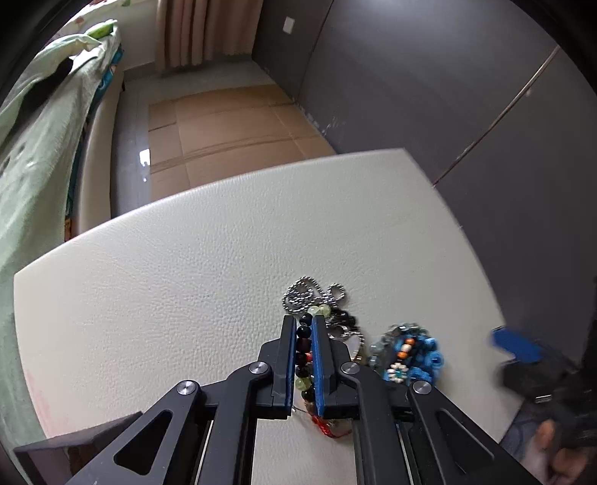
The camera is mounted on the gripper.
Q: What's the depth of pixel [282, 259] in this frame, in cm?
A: 15.3 cm
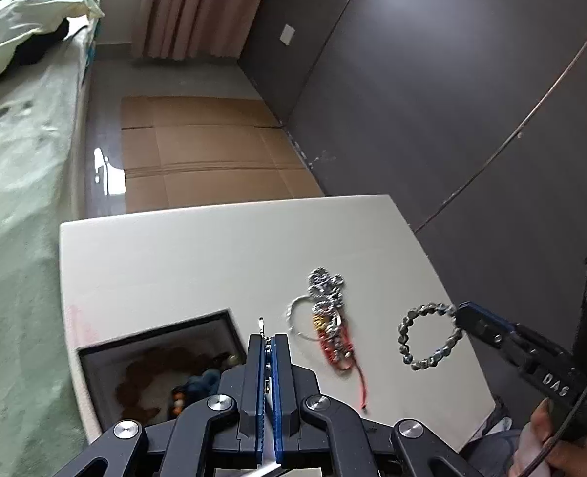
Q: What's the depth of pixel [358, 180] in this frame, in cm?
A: 96.0 cm
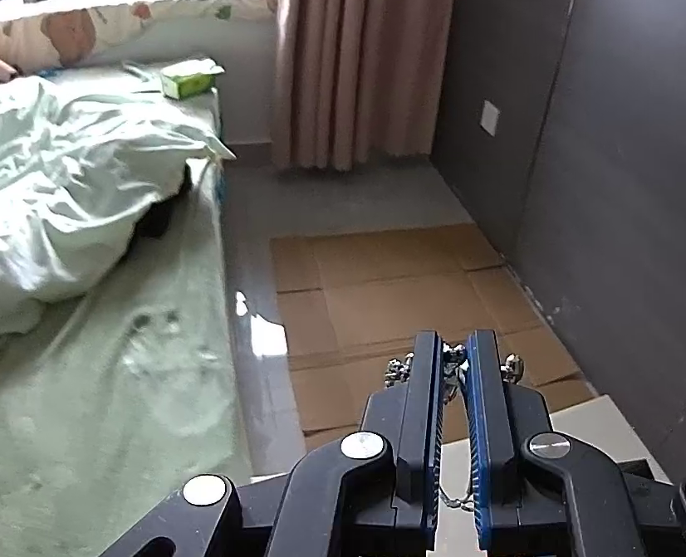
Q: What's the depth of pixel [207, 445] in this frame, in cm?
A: 53.5 cm
